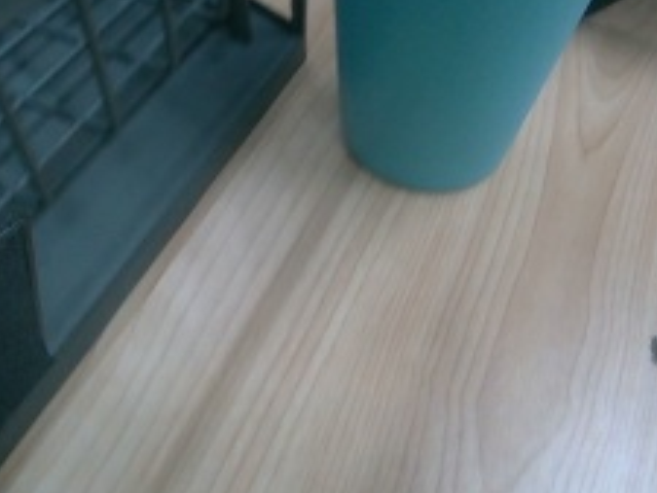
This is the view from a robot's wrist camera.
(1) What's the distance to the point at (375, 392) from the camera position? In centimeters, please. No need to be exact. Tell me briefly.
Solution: In this image, the depth of the point at (375, 392) is roughly 17cm.
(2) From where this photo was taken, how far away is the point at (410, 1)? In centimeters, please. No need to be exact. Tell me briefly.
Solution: In camera coordinates, the point at (410, 1) has a depth of 15cm.
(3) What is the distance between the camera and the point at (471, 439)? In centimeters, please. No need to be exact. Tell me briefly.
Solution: The point at (471, 439) has a depth from the camera of 17cm.
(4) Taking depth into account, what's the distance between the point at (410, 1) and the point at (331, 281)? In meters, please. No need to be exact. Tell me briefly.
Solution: Going straight from the point at (410, 1) to the point at (331, 281) covers 0.08m.
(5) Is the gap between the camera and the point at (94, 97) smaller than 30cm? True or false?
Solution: True
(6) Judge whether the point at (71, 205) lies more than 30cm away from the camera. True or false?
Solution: False
